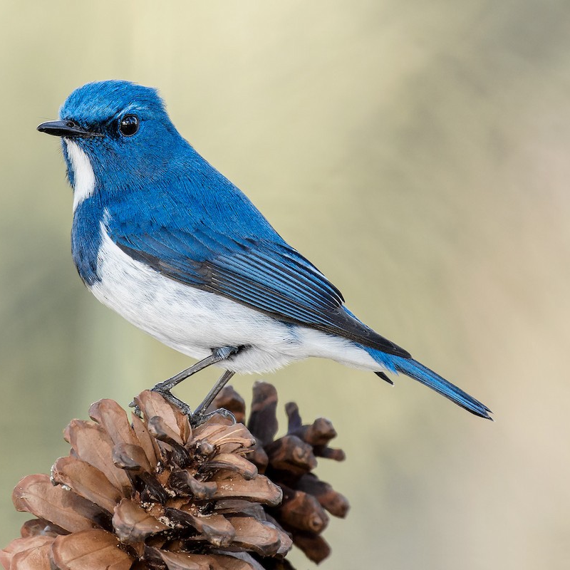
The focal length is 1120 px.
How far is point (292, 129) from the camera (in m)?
0.243
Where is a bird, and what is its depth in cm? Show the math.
Position in the image: (201, 254)
Edges: (40, 124), (488, 418)
Span in pixels = √((488 - 40)² + (418 - 124)²) = 536 px
Actual span ≈ 10.9 cm
Distance from the camera = focal length · actual span / span in pixels = 1120 · 10.9 / 536 = 22.8 cm
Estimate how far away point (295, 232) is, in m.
0.250
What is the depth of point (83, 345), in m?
0.253
